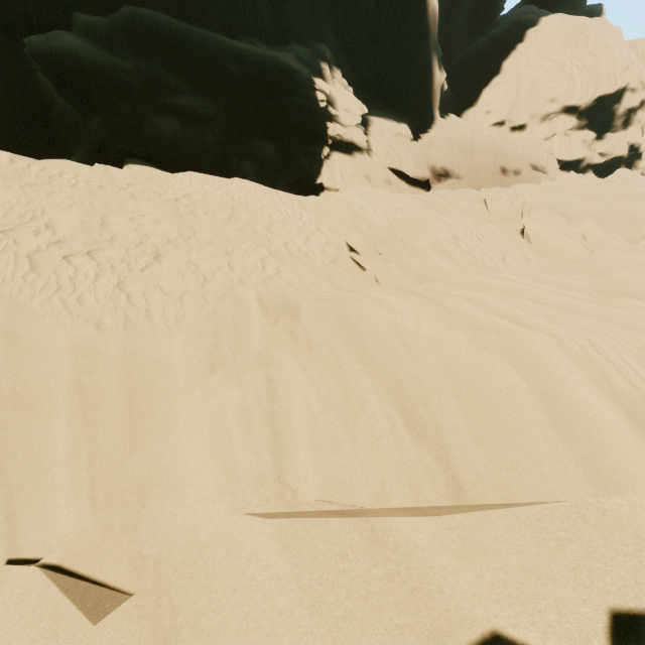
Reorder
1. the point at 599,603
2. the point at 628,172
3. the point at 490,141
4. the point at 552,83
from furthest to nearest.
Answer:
the point at 552,83 > the point at 490,141 > the point at 628,172 > the point at 599,603

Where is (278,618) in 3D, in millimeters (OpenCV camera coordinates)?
(-238, 1604, 1749)

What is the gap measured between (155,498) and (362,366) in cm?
265

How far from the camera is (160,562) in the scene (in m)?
2.88

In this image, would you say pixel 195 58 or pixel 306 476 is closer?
pixel 306 476

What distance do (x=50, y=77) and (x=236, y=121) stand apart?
7998 millimetres

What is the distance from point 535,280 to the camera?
758 cm

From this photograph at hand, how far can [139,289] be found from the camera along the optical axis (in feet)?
20.1

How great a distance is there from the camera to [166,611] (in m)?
2.02

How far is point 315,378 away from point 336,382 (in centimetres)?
27

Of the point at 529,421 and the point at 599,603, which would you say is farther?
the point at 529,421

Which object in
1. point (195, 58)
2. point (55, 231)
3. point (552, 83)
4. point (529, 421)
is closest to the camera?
point (529, 421)

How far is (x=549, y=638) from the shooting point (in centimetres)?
137

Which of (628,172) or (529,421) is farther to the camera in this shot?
(628,172)

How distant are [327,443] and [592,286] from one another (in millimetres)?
7256

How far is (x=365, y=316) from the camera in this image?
4660 millimetres

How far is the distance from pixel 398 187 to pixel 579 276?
17.5 metres

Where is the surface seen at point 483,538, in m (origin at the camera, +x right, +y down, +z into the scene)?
(0.88, 1.18, 1.77)

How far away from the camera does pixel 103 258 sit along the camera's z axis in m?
6.52

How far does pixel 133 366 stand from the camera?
5.45 metres

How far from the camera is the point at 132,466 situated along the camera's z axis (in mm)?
3309

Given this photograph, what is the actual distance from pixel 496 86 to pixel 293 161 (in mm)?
27060

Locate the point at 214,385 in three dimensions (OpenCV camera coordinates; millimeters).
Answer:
(-1346, 783, 4008)
